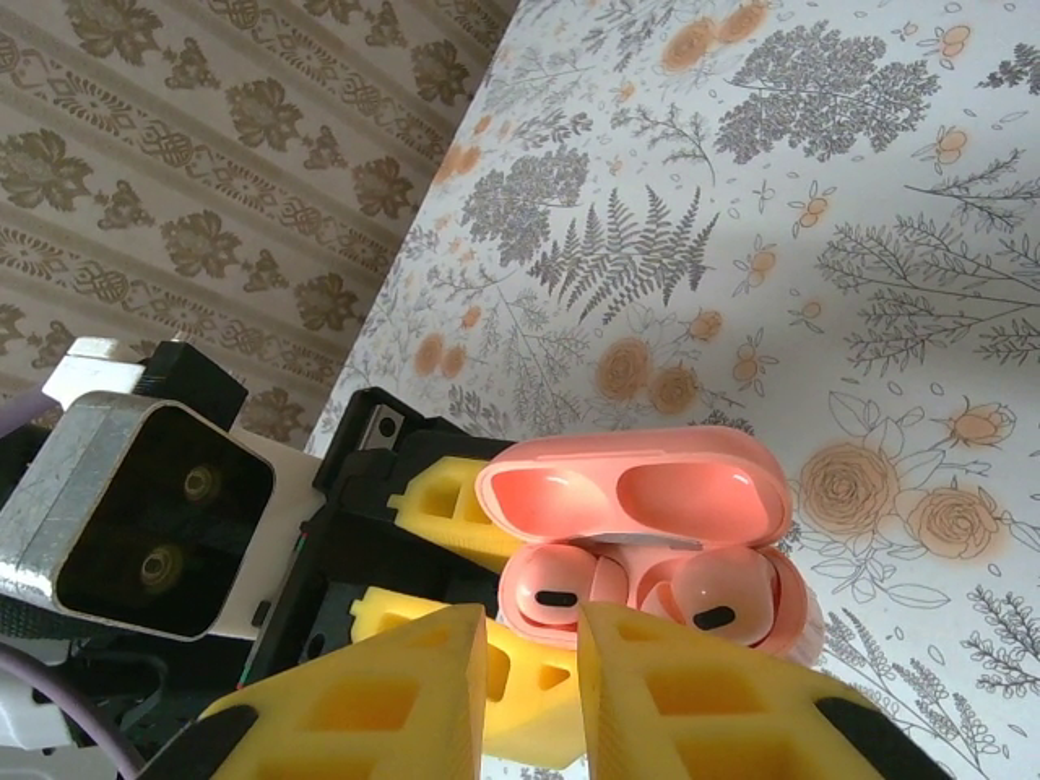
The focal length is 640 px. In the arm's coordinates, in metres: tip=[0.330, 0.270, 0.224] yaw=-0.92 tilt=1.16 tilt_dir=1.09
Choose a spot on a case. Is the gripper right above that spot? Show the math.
Case: pixel (642, 496)
Where the gripper would land: (940, 700)
Error right in the picture ≈ 0.009 m (as if seen from straight overhead; perspective puts the point's pixel left of the landing spot)
Error up in the picture ≈ 0.023 m
Picture right, in the arm's axes = (cos(yaw), sin(yaw)) = (cos(-0.92), sin(-0.92)) = (0.606, -0.796)
Picture up, in the arm's axes = (-sin(yaw), cos(yaw)) = (0.796, 0.606)
Move = error right * picture right + error up * picture up = 0.009 * (0.606, -0.796) + 0.023 * (0.796, 0.606) = (0.024, 0.007) m
Goal = tip + move = (0.330, 0.270) + (0.024, 0.007) = (0.354, 0.277) m
Distance to move = sqrt(0.024^2 + 0.007^2) = 0.025 m
Lined up (within 0.02 m)? 0.025 >= 0.02, so no
